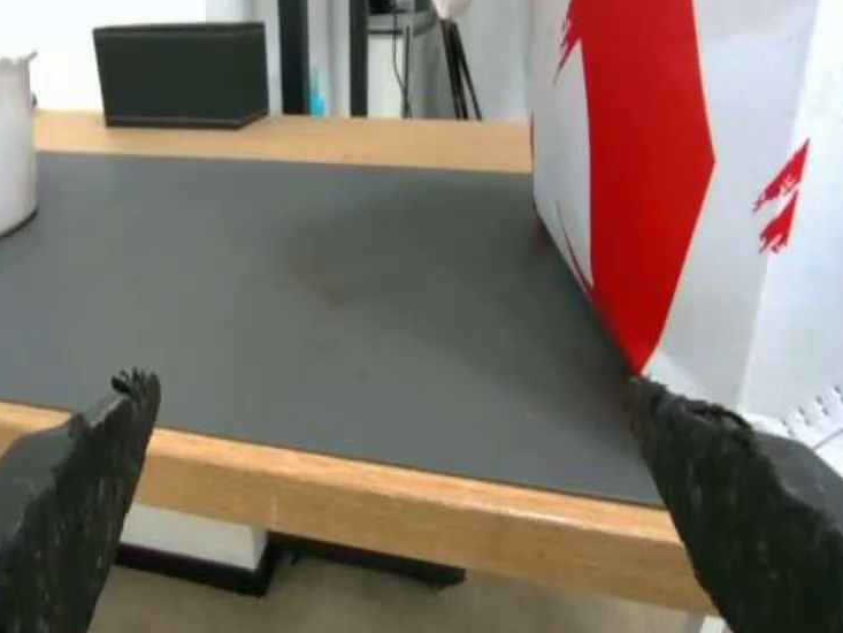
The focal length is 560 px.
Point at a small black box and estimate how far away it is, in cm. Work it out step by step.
Pixel: (166, 75)
Edge pixels: (100, 78), (266, 74)
Apparent size = √((266 − 100)² + (78 − 74)²) = 166 px
Physical size ≈ 22.4 cm
Depth = focal length × physical size ÷ apparent size = 560 × 22.4 ÷ 166 = 75.6 cm
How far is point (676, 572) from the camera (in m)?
0.209
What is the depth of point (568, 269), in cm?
36.3
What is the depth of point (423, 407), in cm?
25.5
